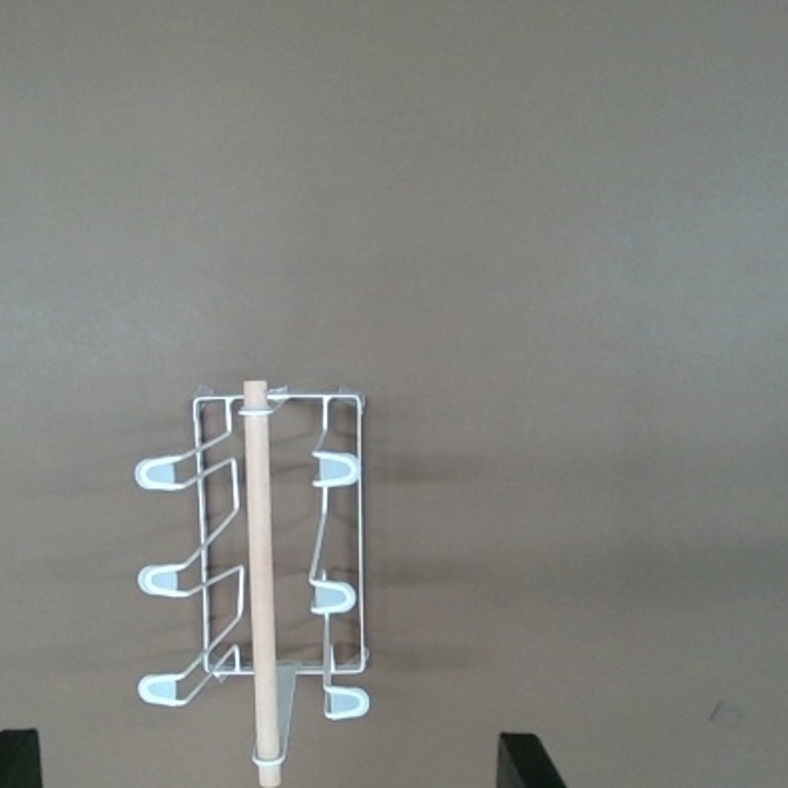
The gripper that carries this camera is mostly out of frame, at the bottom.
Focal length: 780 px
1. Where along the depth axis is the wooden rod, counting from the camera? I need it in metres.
0.440 m
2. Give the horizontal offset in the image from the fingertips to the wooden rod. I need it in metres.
left by 0.025 m
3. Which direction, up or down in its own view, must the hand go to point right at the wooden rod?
up
